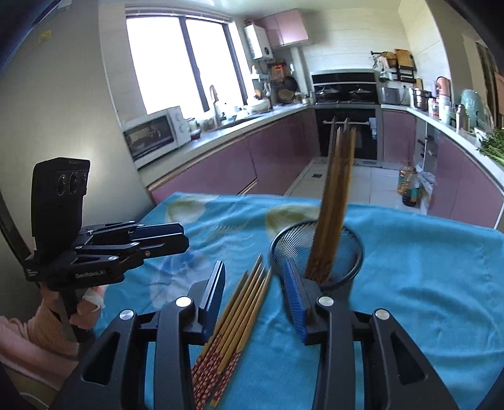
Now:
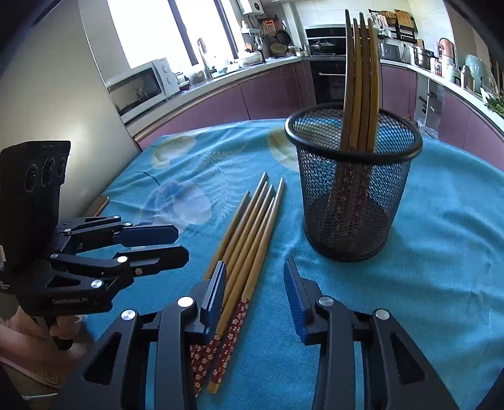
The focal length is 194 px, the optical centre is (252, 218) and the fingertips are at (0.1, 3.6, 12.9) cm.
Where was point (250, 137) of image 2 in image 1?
[251, 215]
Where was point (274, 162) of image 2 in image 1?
[268, 243]
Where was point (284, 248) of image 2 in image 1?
[268, 318]
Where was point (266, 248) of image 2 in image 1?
[256, 317]
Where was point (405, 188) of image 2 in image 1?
[368, 269]
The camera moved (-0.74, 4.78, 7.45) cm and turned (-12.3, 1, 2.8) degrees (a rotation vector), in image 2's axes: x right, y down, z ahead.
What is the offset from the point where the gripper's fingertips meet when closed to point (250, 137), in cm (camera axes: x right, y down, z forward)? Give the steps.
In image 1: (251, 215)
Lens distortion: too large to triangulate
Depth ≈ 30.8 cm
Right of the camera ≈ -0.4 cm
Down from the camera ≈ -13.7 cm
From the fingertips = (right, down, depth) − fingertips = (-0.4, -13.7, 30.8) − (0.1, 3.6, 12.9) = (-0.5, -17.3, 17.9) cm
Between the fingers? no
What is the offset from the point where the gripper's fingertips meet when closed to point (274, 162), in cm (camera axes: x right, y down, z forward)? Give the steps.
In image 1: (268, 243)
Lens distortion: too large to triangulate
Depth ≈ 25.8 cm
Right of the camera ≈ 2.9 cm
Down from the camera ≈ -7.7 cm
From the fingertips = (right, down, depth) − fingertips = (2.9, -7.7, 25.8) − (0.1, 3.6, 12.9) = (2.8, -11.3, 12.9) cm
Between the fingers? no
